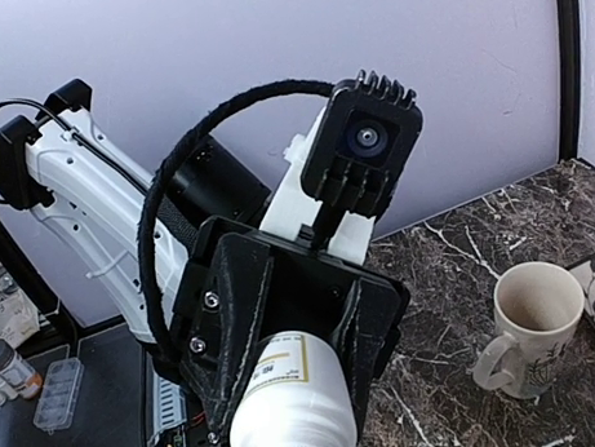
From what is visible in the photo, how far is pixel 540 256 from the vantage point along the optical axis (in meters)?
0.583

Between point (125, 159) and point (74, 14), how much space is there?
0.960 ft

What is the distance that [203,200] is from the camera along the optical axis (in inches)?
10.06

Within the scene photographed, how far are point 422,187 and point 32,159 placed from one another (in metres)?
0.610

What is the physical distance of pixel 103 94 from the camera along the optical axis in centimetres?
53.6

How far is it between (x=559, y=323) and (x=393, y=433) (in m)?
0.217

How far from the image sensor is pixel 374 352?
0.149 meters

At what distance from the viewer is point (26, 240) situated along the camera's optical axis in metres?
0.607

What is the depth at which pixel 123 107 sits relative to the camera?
0.552 metres

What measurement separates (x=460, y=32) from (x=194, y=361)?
64.0 cm

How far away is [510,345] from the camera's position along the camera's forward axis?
361 millimetres

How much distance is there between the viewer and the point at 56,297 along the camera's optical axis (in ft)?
2.192

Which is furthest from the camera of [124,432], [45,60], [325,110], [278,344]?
[124,432]

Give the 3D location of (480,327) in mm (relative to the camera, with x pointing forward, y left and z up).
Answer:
(523, -235, -131)

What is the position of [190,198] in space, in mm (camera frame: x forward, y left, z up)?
(256, 63, 15)

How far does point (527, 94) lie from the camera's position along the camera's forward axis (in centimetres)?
70.2

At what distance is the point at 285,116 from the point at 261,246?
479 millimetres

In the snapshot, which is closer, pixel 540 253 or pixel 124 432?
pixel 124 432

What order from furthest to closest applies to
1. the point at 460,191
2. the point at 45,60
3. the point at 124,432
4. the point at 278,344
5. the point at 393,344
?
the point at 460,191 > the point at 124,432 > the point at 45,60 > the point at 393,344 > the point at 278,344

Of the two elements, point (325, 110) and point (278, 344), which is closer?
point (278, 344)

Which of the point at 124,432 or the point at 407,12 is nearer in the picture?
the point at 124,432

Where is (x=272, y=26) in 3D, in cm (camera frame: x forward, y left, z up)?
(54.9, 3.2, 26.2)

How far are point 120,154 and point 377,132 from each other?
242 millimetres
